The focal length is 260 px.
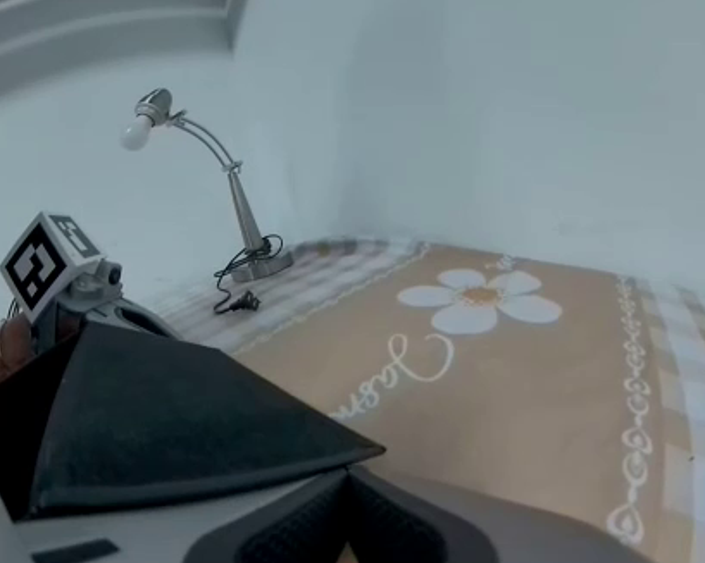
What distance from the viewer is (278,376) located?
0.198 metres

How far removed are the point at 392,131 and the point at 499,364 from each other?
1.510 ft

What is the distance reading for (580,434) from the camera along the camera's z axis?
0.096 metres

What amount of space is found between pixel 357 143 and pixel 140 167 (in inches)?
22.64

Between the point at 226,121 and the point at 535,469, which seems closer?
the point at 535,469

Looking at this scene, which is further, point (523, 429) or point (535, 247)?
point (535, 247)

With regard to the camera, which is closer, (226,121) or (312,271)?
(312,271)

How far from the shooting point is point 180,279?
670 millimetres

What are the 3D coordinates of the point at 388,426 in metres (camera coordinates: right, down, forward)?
(0.022, 0.082, 0.132)

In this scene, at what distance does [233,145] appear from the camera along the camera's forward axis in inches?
29.53

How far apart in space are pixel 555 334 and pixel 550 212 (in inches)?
9.60

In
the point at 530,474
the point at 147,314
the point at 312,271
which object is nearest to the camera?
the point at 530,474

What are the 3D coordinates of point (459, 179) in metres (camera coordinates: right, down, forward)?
(0.176, -0.174, 0.421)

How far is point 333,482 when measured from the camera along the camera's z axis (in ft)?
0.249

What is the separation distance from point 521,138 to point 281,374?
0.439 metres

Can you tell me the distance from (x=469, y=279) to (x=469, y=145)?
0.749ft

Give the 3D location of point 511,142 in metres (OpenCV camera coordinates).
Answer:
(0.230, -0.215, 0.344)

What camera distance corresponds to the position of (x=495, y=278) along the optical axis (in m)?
0.316

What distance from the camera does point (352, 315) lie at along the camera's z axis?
28.3 cm

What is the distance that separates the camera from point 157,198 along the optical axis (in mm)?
619

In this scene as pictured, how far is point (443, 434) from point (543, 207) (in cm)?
37.5

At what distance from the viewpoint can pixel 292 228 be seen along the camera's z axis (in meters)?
0.794

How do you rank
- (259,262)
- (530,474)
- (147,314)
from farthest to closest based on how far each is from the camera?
(259,262) > (147,314) > (530,474)
